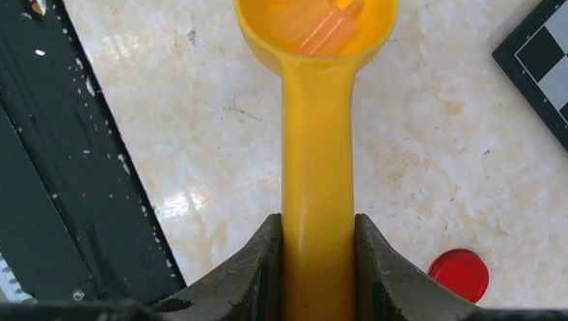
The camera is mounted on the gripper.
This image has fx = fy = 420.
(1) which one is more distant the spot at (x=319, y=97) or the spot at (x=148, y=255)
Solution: the spot at (x=148, y=255)
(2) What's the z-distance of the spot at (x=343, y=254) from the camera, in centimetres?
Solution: approx. 12.1 cm
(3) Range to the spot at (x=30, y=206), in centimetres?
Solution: approx. 34.8 cm
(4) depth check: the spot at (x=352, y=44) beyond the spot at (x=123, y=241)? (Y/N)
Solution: N
